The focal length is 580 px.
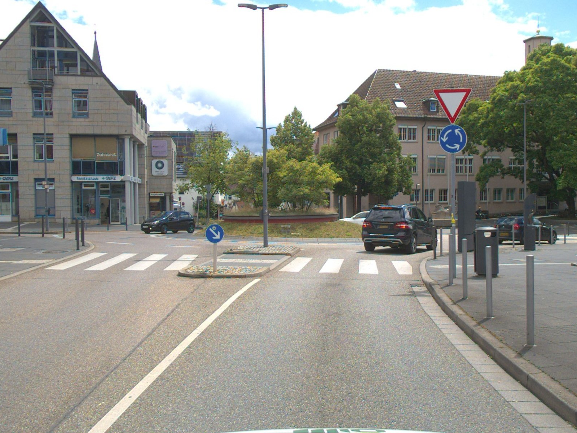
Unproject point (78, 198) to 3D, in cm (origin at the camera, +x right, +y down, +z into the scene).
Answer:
(-1759, -142, 4939)

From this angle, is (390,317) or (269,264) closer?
(390,317)

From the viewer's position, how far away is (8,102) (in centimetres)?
4661

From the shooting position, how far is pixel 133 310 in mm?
9037

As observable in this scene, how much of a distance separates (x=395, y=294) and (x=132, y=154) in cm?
4257

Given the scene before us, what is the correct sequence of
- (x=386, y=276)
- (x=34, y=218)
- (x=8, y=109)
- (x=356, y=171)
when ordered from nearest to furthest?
(x=386, y=276), (x=34, y=218), (x=8, y=109), (x=356, y=171)

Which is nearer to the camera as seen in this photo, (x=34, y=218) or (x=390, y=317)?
(x=390, y=317)

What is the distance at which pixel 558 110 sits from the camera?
48.7 meters

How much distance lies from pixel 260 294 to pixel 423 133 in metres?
60.4

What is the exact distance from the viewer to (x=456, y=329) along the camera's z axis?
25.2 ft

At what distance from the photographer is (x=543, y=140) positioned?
178ft

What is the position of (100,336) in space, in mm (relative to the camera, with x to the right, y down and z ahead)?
(-2317, 1413, 7296)

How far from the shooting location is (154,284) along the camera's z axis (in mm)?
11996

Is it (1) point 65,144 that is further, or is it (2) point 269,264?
(1) point 65,144

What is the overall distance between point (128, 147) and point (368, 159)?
21970 millimetres

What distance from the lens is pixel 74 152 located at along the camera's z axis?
47.6 meters

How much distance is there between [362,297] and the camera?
1040 centimetres

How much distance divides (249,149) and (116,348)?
28061mm

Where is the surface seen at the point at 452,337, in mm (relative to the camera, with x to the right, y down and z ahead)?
(2043, 1442, 7197)

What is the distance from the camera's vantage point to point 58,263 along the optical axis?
16389 mm

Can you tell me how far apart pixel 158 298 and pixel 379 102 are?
49465 millimetres

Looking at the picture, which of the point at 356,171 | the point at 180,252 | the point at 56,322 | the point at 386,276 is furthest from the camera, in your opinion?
the point at 356,171

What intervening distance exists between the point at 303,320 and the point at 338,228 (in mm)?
23400
